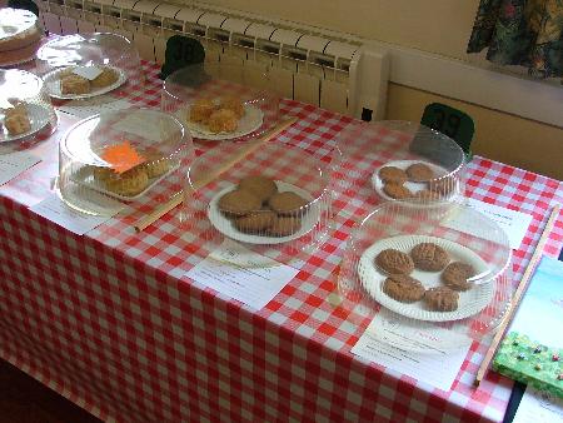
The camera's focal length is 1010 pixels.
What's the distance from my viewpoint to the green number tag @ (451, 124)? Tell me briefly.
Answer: Roughly 1.64 m from the viewpoint.
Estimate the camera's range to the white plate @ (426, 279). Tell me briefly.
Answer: I'd estimate 1.36 m.
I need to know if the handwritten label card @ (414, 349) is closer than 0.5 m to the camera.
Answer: No
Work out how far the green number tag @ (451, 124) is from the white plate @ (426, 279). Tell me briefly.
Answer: They're about 0.37 m apart.
